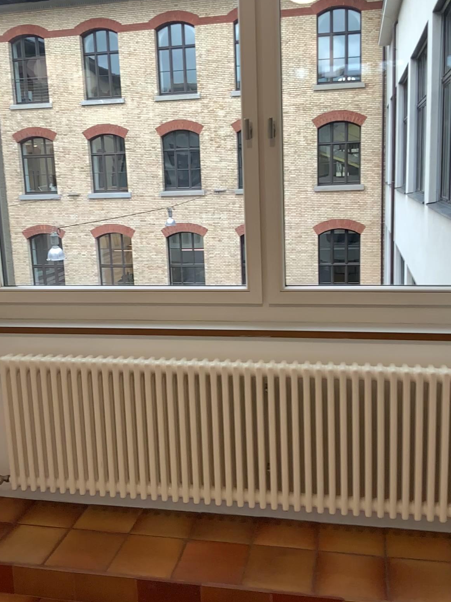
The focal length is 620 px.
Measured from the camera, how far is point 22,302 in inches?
108

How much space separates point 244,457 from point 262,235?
897mm

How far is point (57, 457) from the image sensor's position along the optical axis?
2.70 metres

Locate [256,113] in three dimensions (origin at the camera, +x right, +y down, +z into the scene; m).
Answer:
(0.12, -0.72, 2.36)

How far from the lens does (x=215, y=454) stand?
2.55m

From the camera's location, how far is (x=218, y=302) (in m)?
2.58

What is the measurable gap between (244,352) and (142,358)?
425mm

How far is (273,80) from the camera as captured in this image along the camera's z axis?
2379mm

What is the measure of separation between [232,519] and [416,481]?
0.78 meters

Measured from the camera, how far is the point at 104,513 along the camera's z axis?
2.71m

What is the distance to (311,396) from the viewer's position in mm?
2442

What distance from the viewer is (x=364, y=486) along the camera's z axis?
8.02 feet

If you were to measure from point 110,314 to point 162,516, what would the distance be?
0.89 meters

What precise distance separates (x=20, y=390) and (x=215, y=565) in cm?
109

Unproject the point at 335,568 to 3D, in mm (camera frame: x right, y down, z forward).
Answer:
(394, 961, 2272)

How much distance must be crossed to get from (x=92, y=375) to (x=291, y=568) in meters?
1.06

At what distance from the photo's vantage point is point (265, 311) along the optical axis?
2.55 m

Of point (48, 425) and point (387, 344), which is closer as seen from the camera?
point (387, 344)

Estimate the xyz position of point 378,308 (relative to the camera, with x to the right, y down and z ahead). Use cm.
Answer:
(61, 3, 247)
